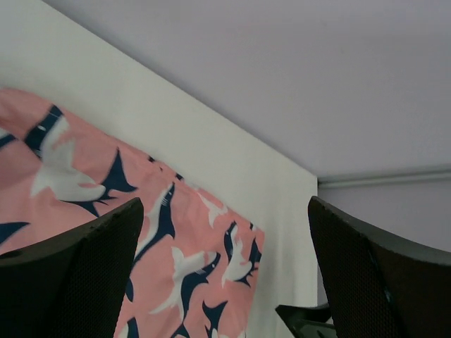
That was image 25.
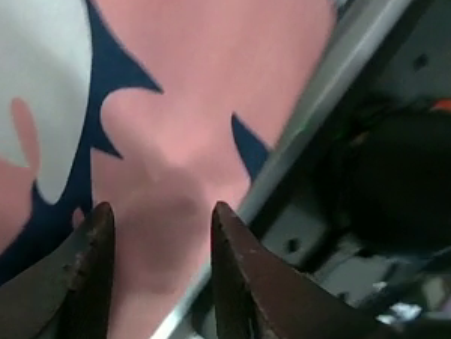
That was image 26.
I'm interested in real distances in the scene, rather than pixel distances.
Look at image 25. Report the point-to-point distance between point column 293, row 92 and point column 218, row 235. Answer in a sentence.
distance from point column 293, row 92 to point column 218, row 235 is roughly 24.9cm

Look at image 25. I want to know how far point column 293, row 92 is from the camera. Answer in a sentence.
Point column 293, row 92 lies at roughly 41.1cm from the camera.

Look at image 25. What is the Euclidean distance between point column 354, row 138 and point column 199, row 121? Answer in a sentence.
In the real scene, point column 354, row 138 and point column 199, row 121 are separated by 30.9cm, point to point.

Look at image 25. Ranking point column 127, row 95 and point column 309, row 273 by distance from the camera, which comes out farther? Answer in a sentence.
Measured from the camera, the farther of point column 127, row 95 and point column 309, row 273 is point column 309, row 273.

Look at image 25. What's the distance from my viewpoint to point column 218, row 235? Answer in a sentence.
The camera is separated from point column 218, row 235 by 43.9cm.

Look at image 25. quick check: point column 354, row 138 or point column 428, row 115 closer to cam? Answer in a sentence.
Looking at point column 354, row 138 and point column 428, row 115, what sits nearer the lens is point column 428, row 115.

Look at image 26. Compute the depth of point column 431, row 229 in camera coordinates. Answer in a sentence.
Point column 431, row 229 has a depth from the camera of 20.7cm.

